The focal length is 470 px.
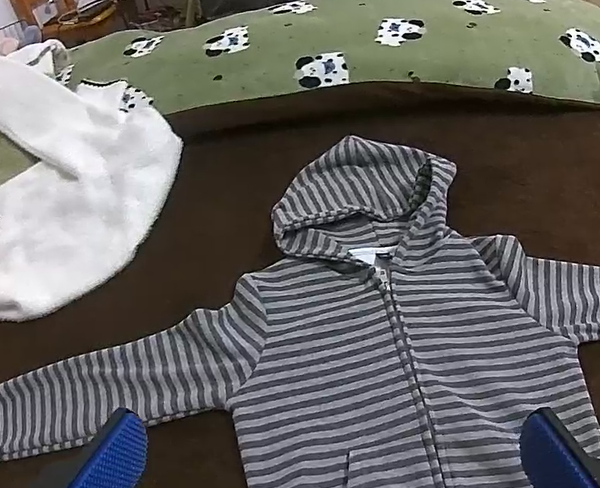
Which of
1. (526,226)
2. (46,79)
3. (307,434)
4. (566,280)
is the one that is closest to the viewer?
(307,434)

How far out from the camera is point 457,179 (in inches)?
29.76

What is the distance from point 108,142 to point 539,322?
2.539 feet

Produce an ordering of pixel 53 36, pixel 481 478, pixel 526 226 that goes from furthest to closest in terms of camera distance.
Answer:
pixel 53 36, pixel 526 226, pixel 481 478

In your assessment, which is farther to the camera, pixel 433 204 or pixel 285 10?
pixel 285 10

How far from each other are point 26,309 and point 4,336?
6.4 centimetres

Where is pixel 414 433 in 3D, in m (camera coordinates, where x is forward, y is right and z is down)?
(0.474, 0.126, 0.210)

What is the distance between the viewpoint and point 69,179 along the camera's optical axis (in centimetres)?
78.5

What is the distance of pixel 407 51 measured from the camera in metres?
0.82

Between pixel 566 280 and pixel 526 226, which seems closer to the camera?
pixel 566 280

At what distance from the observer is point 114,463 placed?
91 mm

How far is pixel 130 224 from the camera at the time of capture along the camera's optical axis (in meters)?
0.75

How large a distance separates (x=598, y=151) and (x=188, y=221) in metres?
0.78

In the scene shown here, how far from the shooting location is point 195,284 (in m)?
0.67

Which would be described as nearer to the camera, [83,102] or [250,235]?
[250,235]

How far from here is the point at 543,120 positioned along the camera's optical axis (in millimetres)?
831

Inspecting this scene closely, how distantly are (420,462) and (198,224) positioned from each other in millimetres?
505

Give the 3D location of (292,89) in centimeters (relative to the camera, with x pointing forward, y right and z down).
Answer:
(82.1, -1.5, -28.5)

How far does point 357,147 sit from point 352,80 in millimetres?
146

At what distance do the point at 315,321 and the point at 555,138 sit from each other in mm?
603

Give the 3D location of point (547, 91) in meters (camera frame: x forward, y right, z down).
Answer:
(0.812, 0.493, -0.321)

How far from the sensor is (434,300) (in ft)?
1.95

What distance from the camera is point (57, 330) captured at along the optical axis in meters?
0.65
